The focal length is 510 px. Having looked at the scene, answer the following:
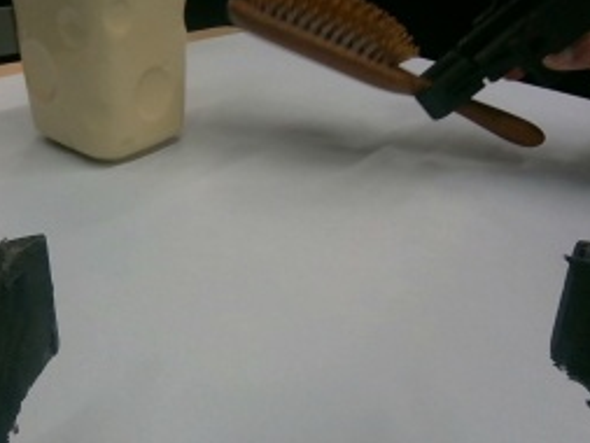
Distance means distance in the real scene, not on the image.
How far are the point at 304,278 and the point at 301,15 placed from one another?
0.577 feet

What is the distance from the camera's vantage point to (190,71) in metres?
0.504

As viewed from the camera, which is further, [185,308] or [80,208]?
[80,208]

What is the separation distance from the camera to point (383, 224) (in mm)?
300

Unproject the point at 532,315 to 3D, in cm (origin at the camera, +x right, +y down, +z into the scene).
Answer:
(11.3, 4.5, 24.8)

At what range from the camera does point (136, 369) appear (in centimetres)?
18.6

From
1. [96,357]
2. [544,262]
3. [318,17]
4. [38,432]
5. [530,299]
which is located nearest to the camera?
[38,432]

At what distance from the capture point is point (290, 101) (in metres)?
0.463

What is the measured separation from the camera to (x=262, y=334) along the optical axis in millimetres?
211

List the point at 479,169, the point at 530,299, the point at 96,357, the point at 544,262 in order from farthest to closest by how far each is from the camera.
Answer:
1. the point at 479,169
2. the point at 544,262
3. the point at 530,299
4. the point at 96,357

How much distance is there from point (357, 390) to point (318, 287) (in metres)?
0.061

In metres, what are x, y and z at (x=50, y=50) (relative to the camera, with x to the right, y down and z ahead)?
(-0.143, -0.100, 0.287)

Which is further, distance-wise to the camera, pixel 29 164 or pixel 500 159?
pixel 500 159

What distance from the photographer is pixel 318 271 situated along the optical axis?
0.831 feet

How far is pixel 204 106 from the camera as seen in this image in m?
0.427

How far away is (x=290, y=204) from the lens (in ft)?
1.005

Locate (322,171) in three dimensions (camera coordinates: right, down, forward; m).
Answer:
(0.018, -0.034, 0.349)

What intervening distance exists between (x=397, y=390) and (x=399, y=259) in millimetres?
88

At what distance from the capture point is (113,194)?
0.289 meters

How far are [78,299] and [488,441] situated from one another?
6.76 inches

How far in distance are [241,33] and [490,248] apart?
0.479 meters

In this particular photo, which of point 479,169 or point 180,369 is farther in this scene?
point 479,169

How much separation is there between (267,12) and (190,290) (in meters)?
0.193
